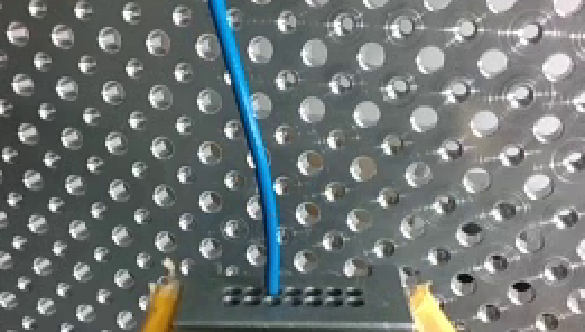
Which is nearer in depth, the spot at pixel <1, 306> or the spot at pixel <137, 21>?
The spot at pixel <137, 21>.
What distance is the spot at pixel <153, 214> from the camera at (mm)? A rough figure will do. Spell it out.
Two hundred seventy-six millimetres.
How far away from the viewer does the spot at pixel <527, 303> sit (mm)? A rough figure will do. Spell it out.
Two hundred forty-five millimetres.
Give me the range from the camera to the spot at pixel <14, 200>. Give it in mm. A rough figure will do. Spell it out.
Two hundred ninety-six millimetres.
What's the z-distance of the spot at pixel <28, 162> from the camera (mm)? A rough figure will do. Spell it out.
Two hundred eighty-five millimetres.
